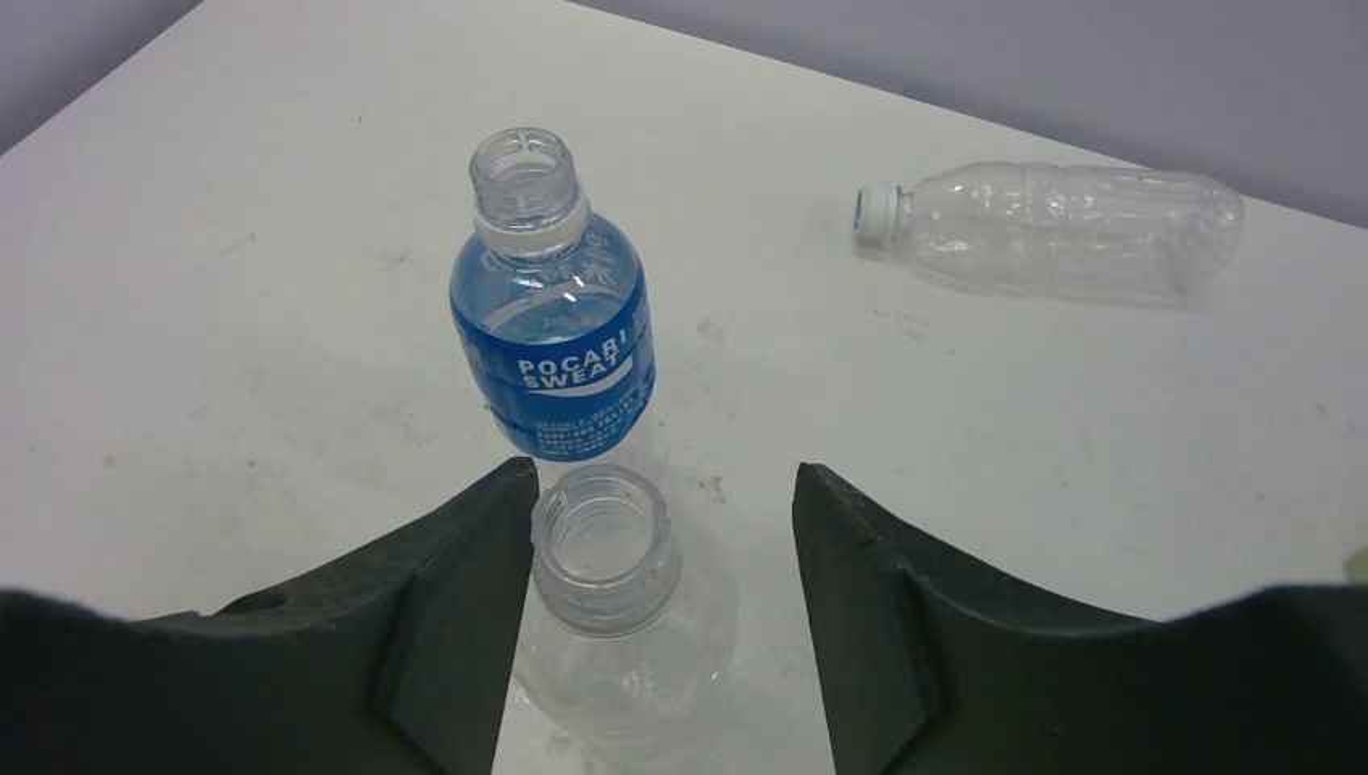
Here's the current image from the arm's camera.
If this image were mirrored top-to-bottom, would the blue-labelled bottle @ [549, 278] then be to the right or left of the white cap @ [876, 202]? Answer in JSON.
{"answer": "left"}
Which of the two gets the smaller horizontal pixel coordinate, the white cap @ [876, 202] or the blue-labelled bottle @ [549, 278]? Answer in JSON.
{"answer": "the blue-labelled bottle"}
